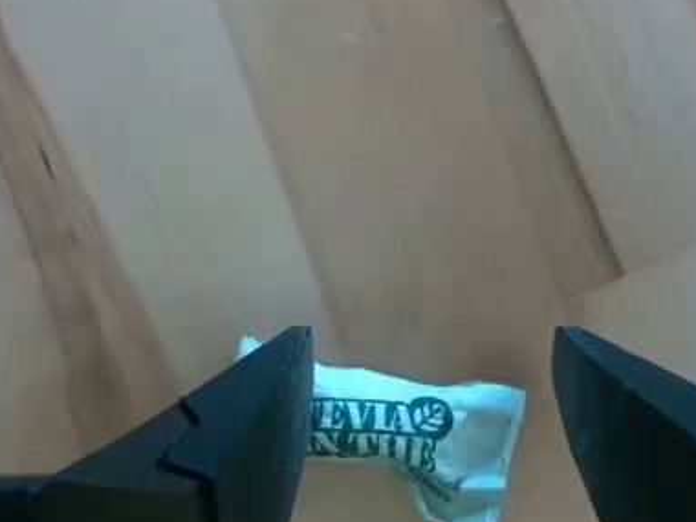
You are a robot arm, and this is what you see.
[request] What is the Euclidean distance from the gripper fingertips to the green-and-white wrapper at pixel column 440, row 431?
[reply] Around 0.5in
